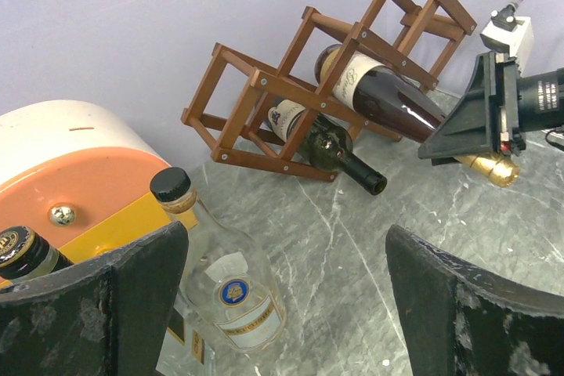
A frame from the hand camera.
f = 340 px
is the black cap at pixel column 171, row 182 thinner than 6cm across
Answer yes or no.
Yes.
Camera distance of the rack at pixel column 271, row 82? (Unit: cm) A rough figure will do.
Roughly 40cm.
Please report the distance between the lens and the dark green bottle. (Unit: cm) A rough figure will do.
About 50cm from the camera.
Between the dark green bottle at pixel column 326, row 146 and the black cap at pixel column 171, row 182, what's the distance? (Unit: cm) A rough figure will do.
roughly 29cm
